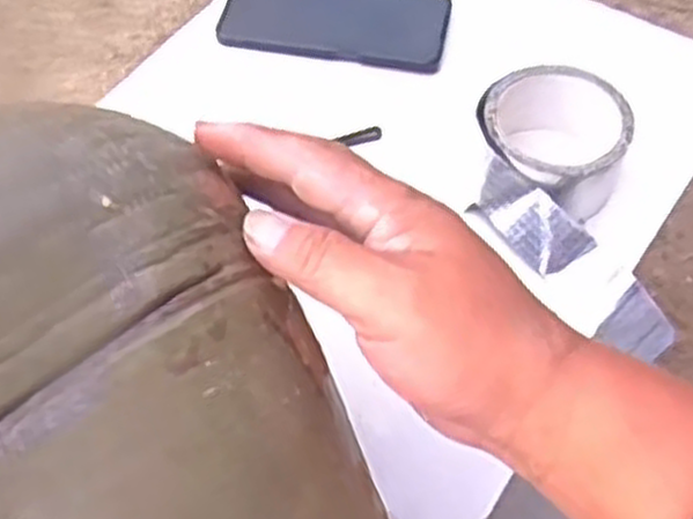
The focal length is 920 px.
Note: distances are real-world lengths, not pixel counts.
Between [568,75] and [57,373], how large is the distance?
42.0 centimetres

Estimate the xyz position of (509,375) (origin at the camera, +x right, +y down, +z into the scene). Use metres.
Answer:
(0.053, 0.038, 0.302)

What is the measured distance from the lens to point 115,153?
0.304m

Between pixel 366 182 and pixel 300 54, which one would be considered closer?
pixel 366 182

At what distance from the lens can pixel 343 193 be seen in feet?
1.073

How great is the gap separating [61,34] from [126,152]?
1002mm

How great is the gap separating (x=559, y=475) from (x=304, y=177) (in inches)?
5.33

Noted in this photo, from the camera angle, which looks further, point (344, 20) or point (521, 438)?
point (344, 20)

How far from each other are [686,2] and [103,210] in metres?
1.163

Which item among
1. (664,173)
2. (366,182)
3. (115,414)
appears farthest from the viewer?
(664,173)

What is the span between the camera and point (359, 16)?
2.235 feet

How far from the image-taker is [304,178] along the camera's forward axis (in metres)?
0.330

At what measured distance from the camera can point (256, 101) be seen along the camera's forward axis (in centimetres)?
63.9

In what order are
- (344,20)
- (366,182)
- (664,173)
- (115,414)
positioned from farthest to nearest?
(344,20) → (664,173) → (366,182) → (115,414)

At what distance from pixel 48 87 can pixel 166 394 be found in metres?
0.982

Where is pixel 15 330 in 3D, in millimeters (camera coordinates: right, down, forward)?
(-96, 20, 263)

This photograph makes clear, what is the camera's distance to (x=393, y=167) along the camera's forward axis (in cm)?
61.0

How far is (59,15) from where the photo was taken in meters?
1.239

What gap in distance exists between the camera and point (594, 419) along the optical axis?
300mm

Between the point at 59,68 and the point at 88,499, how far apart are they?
1023 millimetres

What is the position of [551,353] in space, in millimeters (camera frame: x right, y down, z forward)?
(68, 31, 306)

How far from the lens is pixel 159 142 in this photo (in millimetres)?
321

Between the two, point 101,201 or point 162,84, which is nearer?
point 101,201
